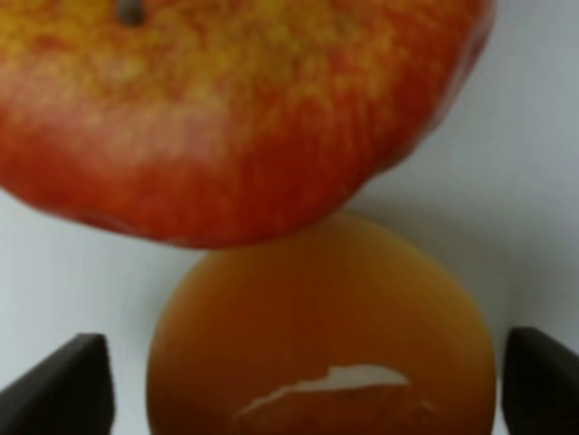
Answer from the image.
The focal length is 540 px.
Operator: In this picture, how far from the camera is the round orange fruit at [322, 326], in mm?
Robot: 85
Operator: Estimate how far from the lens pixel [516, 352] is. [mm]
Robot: 116
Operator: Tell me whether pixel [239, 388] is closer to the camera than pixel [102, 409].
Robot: Yes.
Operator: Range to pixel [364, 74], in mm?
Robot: 50
